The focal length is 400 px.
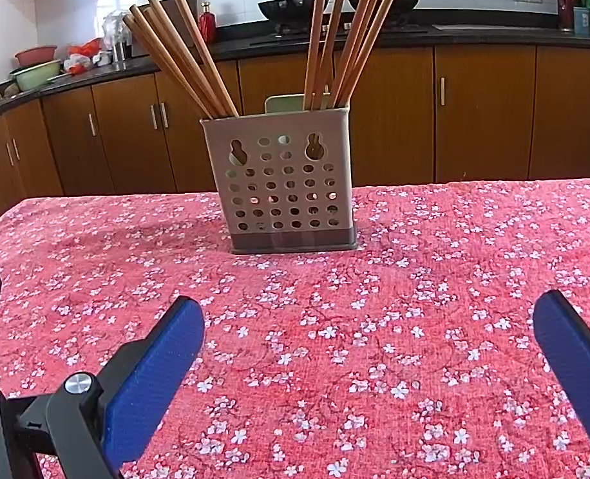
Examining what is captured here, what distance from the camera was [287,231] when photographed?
39.8 cm

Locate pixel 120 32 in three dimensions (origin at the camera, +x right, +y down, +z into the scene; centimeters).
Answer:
(-107.5, -113.0, 192.6)

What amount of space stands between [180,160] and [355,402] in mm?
1646

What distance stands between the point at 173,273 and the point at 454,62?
133.9 cm

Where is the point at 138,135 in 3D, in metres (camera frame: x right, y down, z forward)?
(-0.741, -0.448, 1.698)

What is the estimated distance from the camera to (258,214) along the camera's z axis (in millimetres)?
393

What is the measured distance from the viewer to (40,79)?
193.1cm

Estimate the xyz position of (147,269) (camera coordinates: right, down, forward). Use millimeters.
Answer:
(-159, 35, 407)

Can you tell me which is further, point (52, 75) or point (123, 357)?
point (52, 75)

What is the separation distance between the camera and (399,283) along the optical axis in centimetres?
33.9

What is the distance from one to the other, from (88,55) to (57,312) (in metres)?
2.288

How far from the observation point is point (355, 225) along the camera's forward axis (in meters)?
0.436

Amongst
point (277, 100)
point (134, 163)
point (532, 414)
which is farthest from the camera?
point (134, 163)

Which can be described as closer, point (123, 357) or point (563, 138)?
point (123, 357)

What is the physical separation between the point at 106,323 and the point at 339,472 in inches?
9.61

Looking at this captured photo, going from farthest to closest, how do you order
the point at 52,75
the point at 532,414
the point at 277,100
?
1. the point at 52,75
2. the point at 277,100
3. the point at 532,414

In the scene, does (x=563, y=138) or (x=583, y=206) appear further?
(x=563, y=138)

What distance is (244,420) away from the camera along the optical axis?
239mm

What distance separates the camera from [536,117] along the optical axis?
4.375 ft

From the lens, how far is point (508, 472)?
0.564 ft

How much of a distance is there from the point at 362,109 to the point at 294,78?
0.971ft

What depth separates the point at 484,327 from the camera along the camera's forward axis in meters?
0.272

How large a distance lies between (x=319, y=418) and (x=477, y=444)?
97mm
